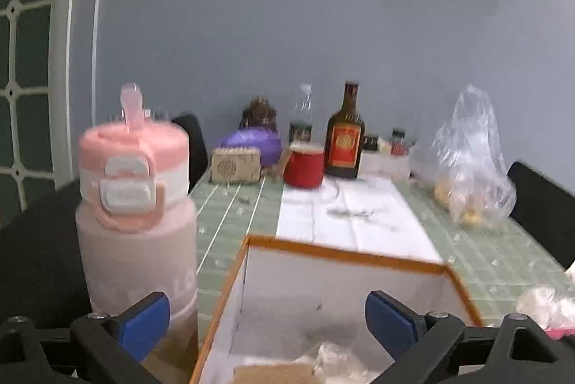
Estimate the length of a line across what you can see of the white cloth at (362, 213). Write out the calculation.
Actual size ≈ 29.7 cm
Edges: (281, 202), (418, 221)
Size in pixels = sqrt((418 - 281)^2 + (221 - 202)^2) = 138 px
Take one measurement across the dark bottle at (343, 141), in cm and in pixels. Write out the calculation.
Actual size ≈ 24.5 cm
Edges: (339, 176), (352, 82)
Size in pixels = sqrt((352 - 339)^2 + (176 - 82)^2) = 95 px
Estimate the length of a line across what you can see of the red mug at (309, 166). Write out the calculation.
Actual size ≈ 8.4 cm
Edges: (287, 163), (323, 168)
Size in pixels = sqrt((323 - 287)^2 + (168 - 163)^2) = 36 px
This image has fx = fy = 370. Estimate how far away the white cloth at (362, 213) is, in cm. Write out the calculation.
Depth = focal length * actual size / size in pixels = 370 * 29.7 / 138 = 79.6 cm
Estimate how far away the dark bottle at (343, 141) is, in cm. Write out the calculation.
Depth = focal length * actual size / size in pixels = 370 * 24.5 / 95 = 95.4 cm
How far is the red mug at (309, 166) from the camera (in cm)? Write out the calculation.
Depth = focal length * actual size / size in pixels = 370 * 8.4 / 36 = 86.3 cm
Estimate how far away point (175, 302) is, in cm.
22.4
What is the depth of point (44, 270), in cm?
34.7
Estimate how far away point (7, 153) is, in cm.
130.8
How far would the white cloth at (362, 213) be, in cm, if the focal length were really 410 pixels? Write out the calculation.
Depth = focal length * actual size / size in pixels = 410 * 29.7 / 138 = 88.2 cm
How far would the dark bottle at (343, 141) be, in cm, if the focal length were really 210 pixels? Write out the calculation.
Depth = focal length * actual size / size in pixels = 210 * 24.5 / 95 = 54.2 cm
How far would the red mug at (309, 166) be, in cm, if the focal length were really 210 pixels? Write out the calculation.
Depth = focal length * actual size / size in pixels = 210 * 8.4 / 36 = 49.0 cm
